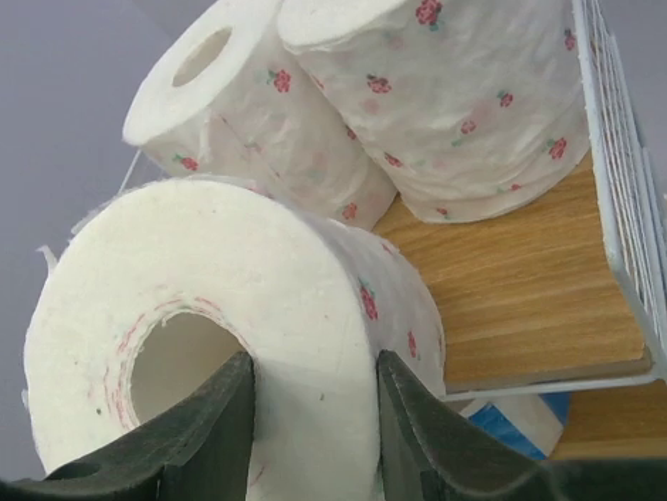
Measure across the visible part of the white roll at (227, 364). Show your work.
Actual span ~ 9.8 cm
Opposite edges: (63, 255), (376, 464)
Apparent span = sqrt((376 - 63)**2 + (464 - 255)**2) = 376 px
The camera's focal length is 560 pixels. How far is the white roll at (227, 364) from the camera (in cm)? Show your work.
Depth = focal length * actual span / apparent span = 560 * 9.8 / 376 = 14.6 cm
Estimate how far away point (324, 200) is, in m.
0.287
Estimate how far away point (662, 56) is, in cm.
52.8
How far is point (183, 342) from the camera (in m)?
0.151
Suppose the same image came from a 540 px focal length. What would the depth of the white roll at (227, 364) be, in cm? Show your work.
Depth = focal length * actual span / apparent span = 540 * 9.8 / 376 = 14.1 cm
